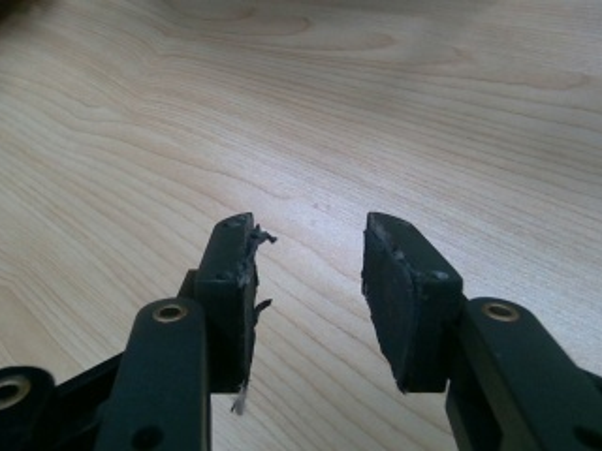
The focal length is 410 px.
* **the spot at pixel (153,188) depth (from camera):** 8.4 in.
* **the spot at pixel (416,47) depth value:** 7.7 in.
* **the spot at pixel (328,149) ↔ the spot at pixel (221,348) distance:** 5.1 in.
